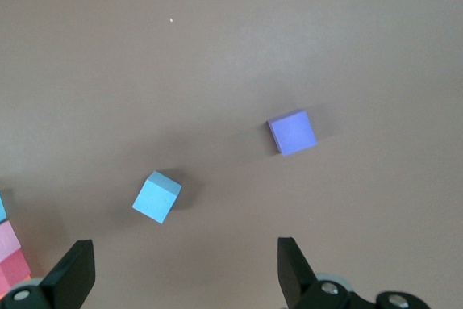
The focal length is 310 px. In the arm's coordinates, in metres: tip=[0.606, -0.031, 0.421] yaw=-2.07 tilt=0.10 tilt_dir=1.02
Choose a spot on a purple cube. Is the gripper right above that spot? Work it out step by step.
Purple cube: pixel (291, 129)
Going straight down, the gripper lands at: (222, 137)
Offset right in the picture ≈ 0.117 m
Offset up in the picture ≈ 0.022 m
Picture right, in the arm's axes = (cos(yaw), sin(yaw)) = (cos(-2.07), sin(-2.07)) = (-0.479, -0.878)
Picture up, in the arm's axes = (-sin(yaw), cos(yaw)) = (0.878, -0.479)
Move = offset right · picture right + offset up · picture up = 0.117 · (-0.479, -0.878) + 0.022 · (0.878, -0.479) = (-0.037, -0.113) m
Target = tip + move = (0.606, -0.031) + (-0.037, -0.113) = (0.569, -0.144) m
Length of the move = √((-0.037)² + (-0.113)²) = 0.119 m
Lined up (within 0.02 m)? 0.119 ≥ 0.02, so no
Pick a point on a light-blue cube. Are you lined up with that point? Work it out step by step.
Light-blue cube: pixel (157, 197)
Going straight down, the gripper lands at: (222, 137)
Offset right in the picture ≈ -0.110 m
Offset up in the picture ≈ -0.097 m
Picture right, in the arm's axes = (cos(yaw), sin(yaw)) = (cos(-2.07), sin(-2.07)) = (-0.479, -0.878)
Picture up, in the arm's axes = (-sin(yaw), cos(yaw)) = (0.878, -0.479)
Move = offset right · picture right + offset up · picture up = -0.110 · (-0.479, -0.878) + (-0.097) · (0.878, -0.479) = (-0.032, 0.143) m
Target = tip + move = (0.606, -0.031) + (-0.032, 0.143) = (0.574, 0.112) m
Length of the move = √((-0.032)² + 0.143²) = 0.147 m
Lined up (within 0.02 m)? 0.147 ≥ 0.02, so no
